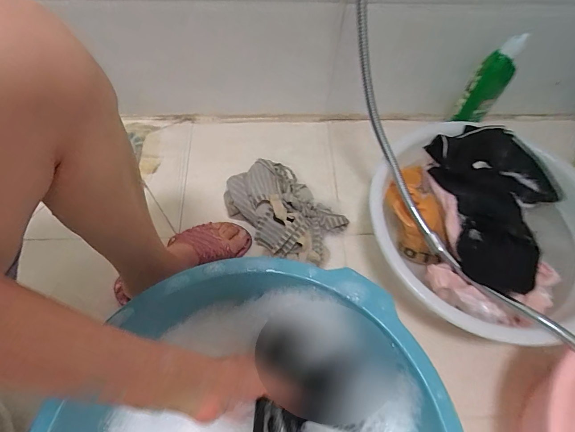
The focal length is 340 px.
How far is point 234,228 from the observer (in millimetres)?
614

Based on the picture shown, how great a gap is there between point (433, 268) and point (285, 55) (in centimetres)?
51.6

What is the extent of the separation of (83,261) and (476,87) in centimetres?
77.2

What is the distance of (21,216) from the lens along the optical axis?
27.3 centimetres

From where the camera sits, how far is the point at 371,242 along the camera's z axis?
0.629 meters

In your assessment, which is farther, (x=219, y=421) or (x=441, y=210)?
(x=441, y=210)

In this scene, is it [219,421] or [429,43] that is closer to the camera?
[219,421]

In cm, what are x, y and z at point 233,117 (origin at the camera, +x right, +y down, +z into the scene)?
(-11.9, -21.9, 76.2)

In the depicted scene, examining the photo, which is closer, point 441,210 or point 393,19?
point 441,210

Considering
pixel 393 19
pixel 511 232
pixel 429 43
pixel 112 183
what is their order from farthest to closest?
pixel 429 43, pixel 393 19, pixel 511 232, pixel 112 183

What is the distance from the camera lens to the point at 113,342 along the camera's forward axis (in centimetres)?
27.5

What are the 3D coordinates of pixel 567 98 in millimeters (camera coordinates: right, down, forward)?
(592, -249, 728)

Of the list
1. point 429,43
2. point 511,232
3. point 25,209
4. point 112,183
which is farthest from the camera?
point 429,43

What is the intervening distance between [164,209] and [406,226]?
0.438 metres

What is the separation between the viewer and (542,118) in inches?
29.86

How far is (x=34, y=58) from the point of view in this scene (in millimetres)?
212

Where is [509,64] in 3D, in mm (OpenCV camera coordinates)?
(358, -245, 556)

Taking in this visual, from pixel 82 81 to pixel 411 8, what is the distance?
20.59 inches

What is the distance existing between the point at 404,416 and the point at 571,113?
765 mm

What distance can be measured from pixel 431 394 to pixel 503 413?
0.824 ft

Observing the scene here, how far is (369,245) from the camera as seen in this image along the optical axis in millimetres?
624

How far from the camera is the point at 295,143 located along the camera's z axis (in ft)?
2.444

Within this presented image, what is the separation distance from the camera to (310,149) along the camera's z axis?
28.93 inches
